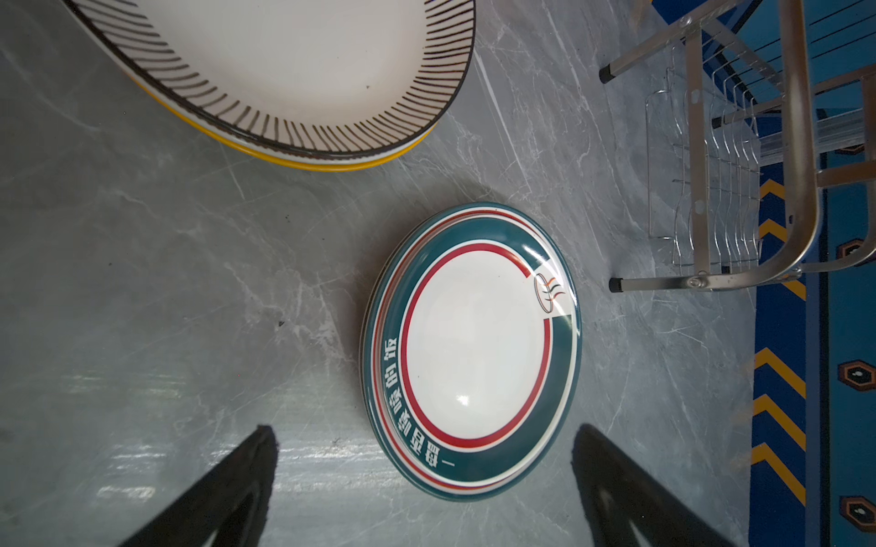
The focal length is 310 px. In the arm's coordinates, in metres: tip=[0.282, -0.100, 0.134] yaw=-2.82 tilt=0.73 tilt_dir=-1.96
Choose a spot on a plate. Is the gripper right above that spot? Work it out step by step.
Plate: pixel (472, 329)
Going straight down, the gripper lands at: (336, 363)
Gap right in the image ≈ 0.099 m
Gap up in the image ≈ 0.016 m
Image right, in the arm's axes = (cos(yaw), sin(yaw)) = (cos(-2.82), sin(-2.82)) = (-0.949, -0.316)
Image up, in the arm's axes = (-sin(yaw), cos(yaw)) = (0.316, -0.949)
Move = gap right × image right + gap up × image up = 0.099 × (-0.949, -0.316) + 0.016 × (0.316, -0.949) = (-0.089, -0.046) m
Goal = tip + move = (0.282, -0.100) + (-0.089, -0.046) = (0.193, -0.146) m
Length of the move = √((-0.089)² + (-0.046)²) = 0.100 m
Lined up (within 0.02 m)? 0.100 ≥ 0.02, so no
